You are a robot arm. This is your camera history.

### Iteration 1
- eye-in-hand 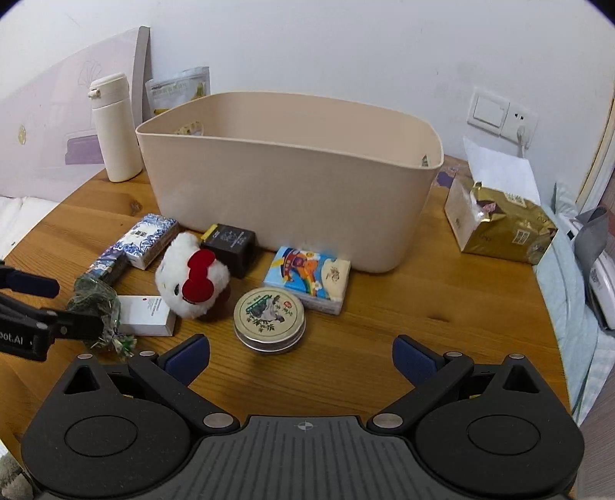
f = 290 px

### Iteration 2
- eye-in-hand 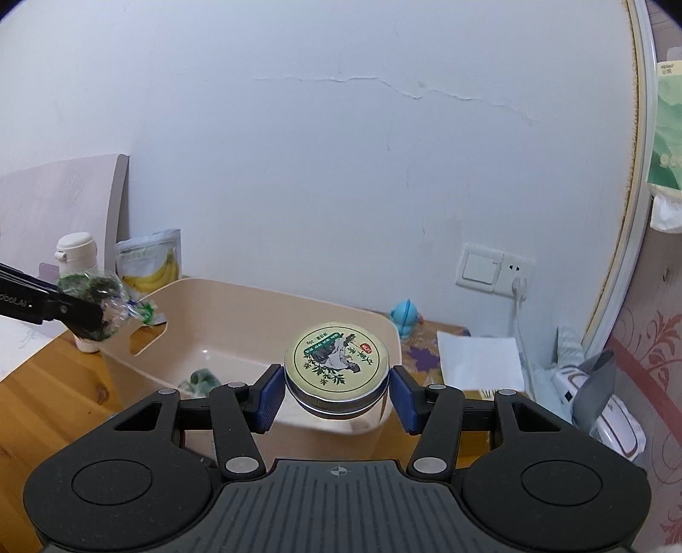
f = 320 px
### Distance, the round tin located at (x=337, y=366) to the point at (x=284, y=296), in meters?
Approximately 0.272 m.

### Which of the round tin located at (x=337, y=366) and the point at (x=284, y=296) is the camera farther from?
The point at (x=284, y=296).

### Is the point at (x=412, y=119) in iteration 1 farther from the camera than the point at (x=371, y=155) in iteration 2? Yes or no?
No.

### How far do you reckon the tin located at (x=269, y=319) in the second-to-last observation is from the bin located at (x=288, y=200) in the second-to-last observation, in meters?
Approximately 0.092 m.

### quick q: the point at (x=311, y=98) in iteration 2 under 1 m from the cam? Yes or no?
Yes.

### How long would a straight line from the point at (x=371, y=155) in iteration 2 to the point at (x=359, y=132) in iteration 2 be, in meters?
Approximately 0.050 m.

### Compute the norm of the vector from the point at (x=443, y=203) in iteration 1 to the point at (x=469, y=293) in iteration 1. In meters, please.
Approximately 0.178 m.

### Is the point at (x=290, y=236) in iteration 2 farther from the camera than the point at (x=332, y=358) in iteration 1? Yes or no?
Yes.

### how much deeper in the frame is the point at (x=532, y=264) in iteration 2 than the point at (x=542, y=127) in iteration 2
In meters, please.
Approximately 0.116 m.

